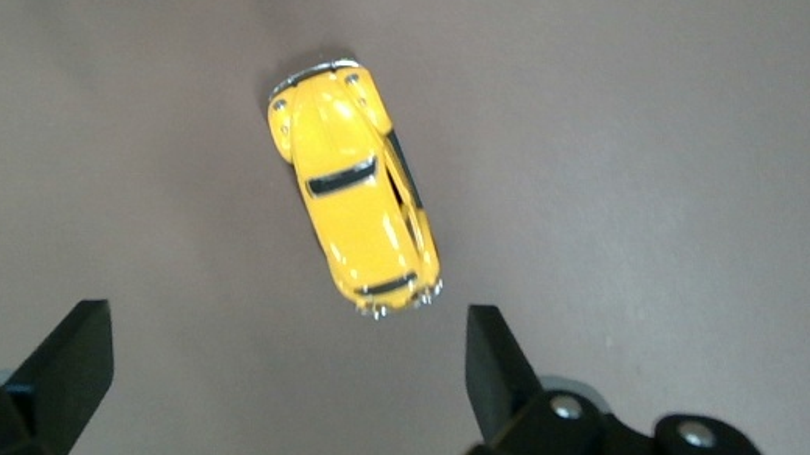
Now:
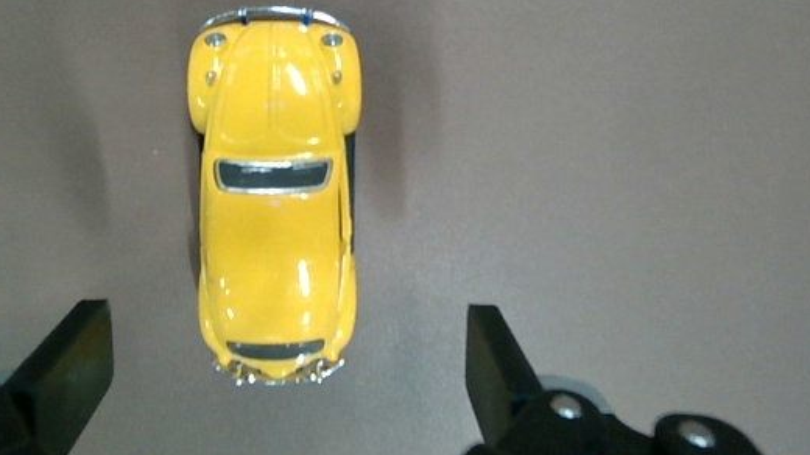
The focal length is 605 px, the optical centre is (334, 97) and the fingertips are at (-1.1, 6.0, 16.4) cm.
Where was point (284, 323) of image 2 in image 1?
[389, 268]
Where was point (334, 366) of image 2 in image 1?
[437, 288]
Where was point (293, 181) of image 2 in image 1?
[356, 177]
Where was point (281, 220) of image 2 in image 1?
[357, 205]
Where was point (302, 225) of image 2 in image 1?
[372, 203]
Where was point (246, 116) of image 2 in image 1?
[314, 145]
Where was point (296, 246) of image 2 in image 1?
[374, 217]
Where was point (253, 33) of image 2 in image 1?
[301, 91]
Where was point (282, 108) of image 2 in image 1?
[333, 133]
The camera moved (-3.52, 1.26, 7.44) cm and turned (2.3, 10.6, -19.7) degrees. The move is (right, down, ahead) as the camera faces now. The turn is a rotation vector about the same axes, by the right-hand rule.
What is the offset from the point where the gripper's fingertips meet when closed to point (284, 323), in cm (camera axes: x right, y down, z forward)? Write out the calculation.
Match in image 1: (389, 268)
Lens distortion: small
Corrected for the turn = (389, 268) rotated by (-2.3, -10.6, 19.7) degrees = (212, 285)
Disparity in x = 212 - 284 = -72 px
Pixels from centre = 212 - 334 = -122 px
Depth = (focal length × move right - pixels from centre × move ahead) / disparity = (605 × (-3.52) - (-122) × 7.44) / (-72) = (-2129.6 - (-907.68)) / (-72) = -1221.92 / (-72) = 17.0 cm
Right of the camera = (x - centre x) × depth / focal length = (284 - 334) × 17.0 / 605 = -1.4 cm
Down from the camera = (y - centre y) × depth / focal length = (323 - 97) × 17.0 / 605 = 6.4 cm
From the fingertips = (right, down, depth) - fingertips = (-1.4, 6.4, 17.0) - (-1.1, 6.0, 16.4) = (-0.3, 0.4, 0.6) cm
Between the fingers? yes
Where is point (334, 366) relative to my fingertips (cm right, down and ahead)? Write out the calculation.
Match in image 1: (437, 288)
Lens distortion: small
Corrected for the turn = (437, 288) rotated by (-2.3, -10.6, 19.7) degrees = (252, 319)
Disparity in x = 252 - 334 = -82 px
Pixels from centre = 252 - 334 = -82 px
Depth = (focal length × move right - pixels from centre × move ahead) / disparity = (605 × (-3.52) - (-82) × 7.44) / (-82) = (-2129.6 - (-610.08)) / (-82) = -1519.52 / (-82) = 18.5 cm
Right of the camera = (x - centre x) × depth / focal length = (334 - 334) × 18.5 / 605 = 0.0 cm
Down from the camera = (y - centre y) × depth / focal length = (366 - 97) × 18.5 / 605 = 8.2 cm
From the fingertips = (right, down, depth) - fingertips = (0.0, 8.2, 18.5) - (-1.1, 6.0, 16.4) = (1.1, 2.2, 2.1) cm
Between the fingers? no
